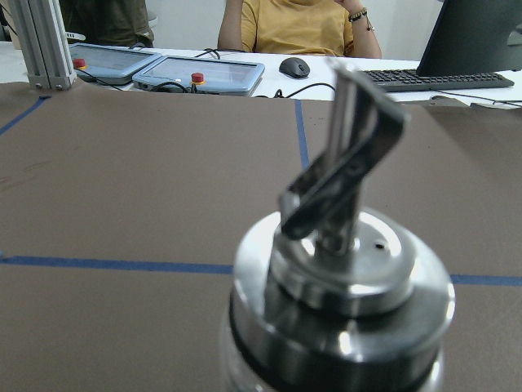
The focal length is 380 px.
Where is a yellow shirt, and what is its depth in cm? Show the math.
Position in the image: (276, 26)
Edge pixels: (241, 28), (351, 28)
Apparent size = 351 - 241 = 110 px
Real size ≈ 41.7 cm
Depth = focal length * real size / apparent size = 380 * 41.7 / 110 = 144.1 cm
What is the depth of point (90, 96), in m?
0.61
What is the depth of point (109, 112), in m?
0.56
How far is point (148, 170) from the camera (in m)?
0.44
